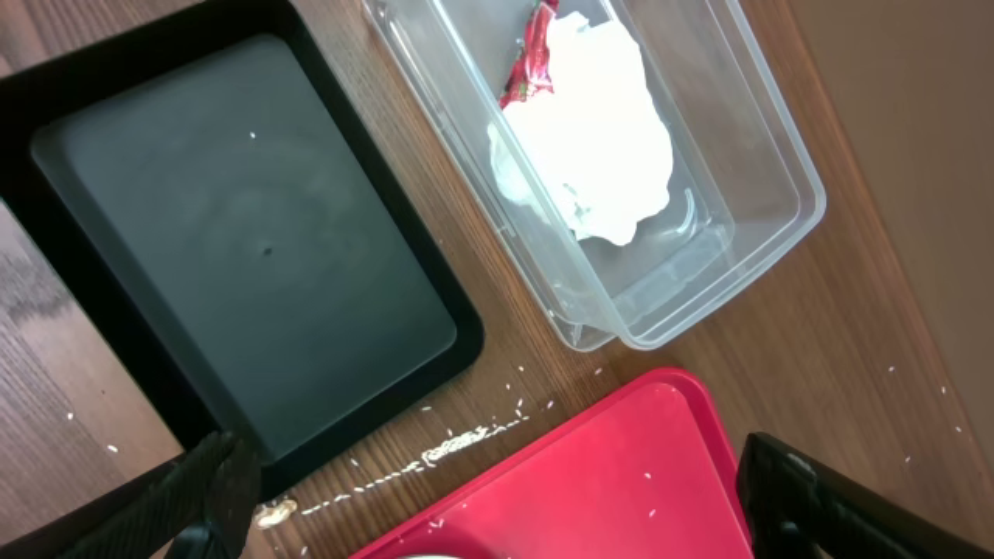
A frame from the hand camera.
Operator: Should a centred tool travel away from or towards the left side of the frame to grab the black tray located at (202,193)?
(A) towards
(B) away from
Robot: A
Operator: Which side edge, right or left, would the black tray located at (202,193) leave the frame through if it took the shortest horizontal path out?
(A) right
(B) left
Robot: B
